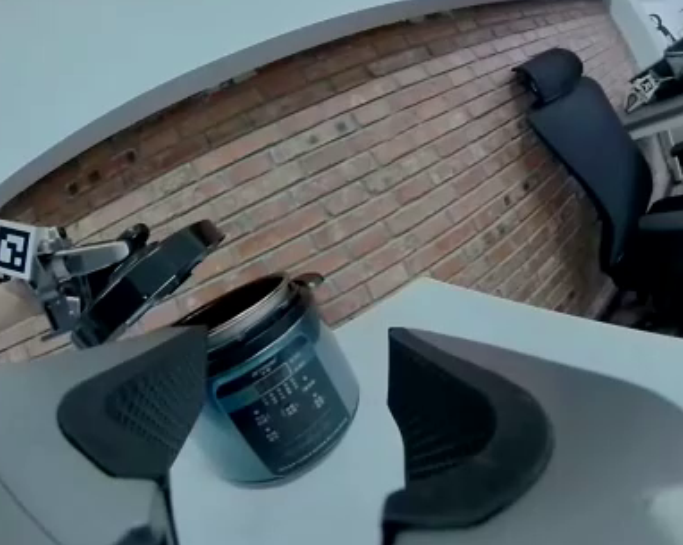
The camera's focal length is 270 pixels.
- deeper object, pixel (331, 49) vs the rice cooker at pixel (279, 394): pixel (331, 49)
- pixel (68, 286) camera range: 0.241 meters
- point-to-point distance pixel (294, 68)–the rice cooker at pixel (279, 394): 0.722 meters
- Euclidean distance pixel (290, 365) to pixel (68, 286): 0.288 meters
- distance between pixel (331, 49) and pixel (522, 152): 0.699 meters
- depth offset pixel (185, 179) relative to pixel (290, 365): 0.272 meters
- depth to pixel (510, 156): 0.763 meters
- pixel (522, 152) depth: 0.776 meters
